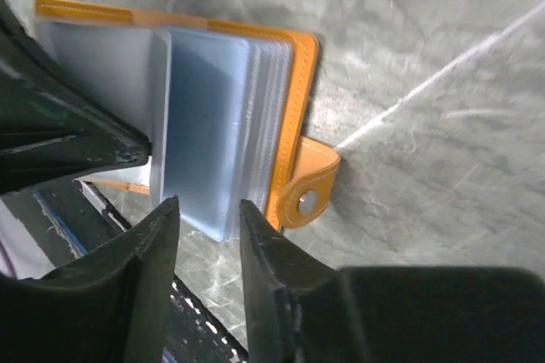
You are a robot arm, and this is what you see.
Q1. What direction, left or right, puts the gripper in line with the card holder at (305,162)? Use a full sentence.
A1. The lateral correction needed for the card holder at (305,162) is to the right.

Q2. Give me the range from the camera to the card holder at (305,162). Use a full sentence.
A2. The card holder at (305,162) is at a depth of 15.9 cm.

